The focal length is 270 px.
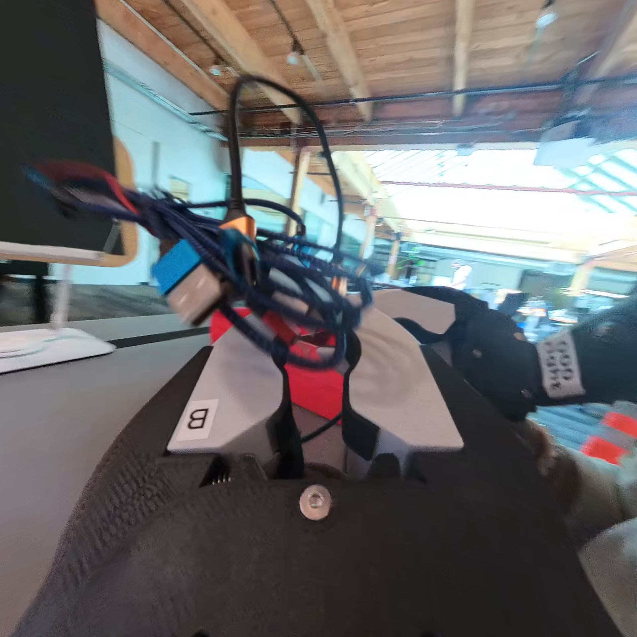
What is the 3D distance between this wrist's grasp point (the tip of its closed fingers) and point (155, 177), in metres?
5.66

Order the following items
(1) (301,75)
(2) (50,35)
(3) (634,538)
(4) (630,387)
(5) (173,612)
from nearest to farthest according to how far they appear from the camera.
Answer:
(5) (173,612) < (4) (630,387) < (3) (634,538) < (2) (50,35) < (1) (301,75)

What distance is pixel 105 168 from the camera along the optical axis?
452mm

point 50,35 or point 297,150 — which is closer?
point 50,35

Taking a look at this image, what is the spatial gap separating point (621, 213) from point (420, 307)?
262.90 inches

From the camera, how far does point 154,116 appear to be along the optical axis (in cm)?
423.1

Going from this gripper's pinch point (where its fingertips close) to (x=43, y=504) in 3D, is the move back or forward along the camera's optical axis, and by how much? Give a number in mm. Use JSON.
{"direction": "forward", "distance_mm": 42}

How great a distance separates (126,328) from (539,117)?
4760mm

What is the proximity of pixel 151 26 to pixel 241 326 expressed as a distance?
17.571 ft

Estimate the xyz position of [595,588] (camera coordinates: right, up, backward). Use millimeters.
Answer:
(190, -185, -183)

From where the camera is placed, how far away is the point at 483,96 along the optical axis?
3.44m

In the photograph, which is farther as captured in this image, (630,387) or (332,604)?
(630,387)

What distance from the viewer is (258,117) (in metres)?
4.96

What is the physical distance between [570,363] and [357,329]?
0.468ft

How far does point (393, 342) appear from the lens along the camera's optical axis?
103 mm

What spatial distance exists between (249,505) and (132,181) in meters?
0.62

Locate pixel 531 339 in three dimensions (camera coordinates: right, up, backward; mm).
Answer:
(3338, -329, -4179)

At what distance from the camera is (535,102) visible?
321.4 cm

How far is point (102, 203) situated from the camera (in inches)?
3.59

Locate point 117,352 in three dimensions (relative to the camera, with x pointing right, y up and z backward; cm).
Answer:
(-34.8, -5.9, -46.3)

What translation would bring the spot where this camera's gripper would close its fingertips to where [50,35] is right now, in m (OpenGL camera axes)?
(-0.398, 0.416, -0.242)

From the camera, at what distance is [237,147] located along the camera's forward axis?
12.4 cm

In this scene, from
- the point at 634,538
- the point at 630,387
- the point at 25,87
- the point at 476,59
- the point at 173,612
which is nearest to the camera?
the point at 173,612

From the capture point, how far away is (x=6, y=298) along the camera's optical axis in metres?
2.75

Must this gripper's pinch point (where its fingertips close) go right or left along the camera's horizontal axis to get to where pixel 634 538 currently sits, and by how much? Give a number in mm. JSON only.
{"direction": "right", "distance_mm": 225}

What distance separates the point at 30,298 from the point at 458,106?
5477 mm

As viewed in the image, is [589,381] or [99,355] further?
[99,355]
